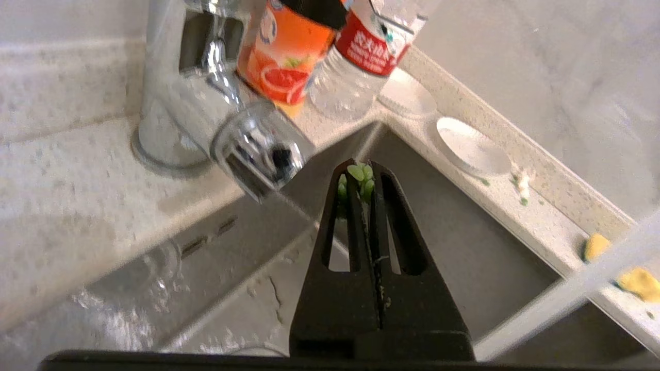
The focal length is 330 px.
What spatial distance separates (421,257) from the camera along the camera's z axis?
0.290 feet

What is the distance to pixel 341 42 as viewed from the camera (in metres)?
0.307

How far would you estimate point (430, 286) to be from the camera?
0.264 feet

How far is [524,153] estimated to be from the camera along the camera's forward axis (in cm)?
47.6

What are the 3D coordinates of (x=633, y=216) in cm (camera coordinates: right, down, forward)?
(41.5, 4.3, 44.9)

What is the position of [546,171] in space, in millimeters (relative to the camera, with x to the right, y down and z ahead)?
(308, -21, 469)

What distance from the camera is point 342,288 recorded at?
81 millimetres

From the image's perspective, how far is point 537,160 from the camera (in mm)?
470

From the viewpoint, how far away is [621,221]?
17.39 inches

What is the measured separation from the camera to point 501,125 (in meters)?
0.480

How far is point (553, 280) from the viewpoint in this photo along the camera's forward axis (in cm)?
40.0
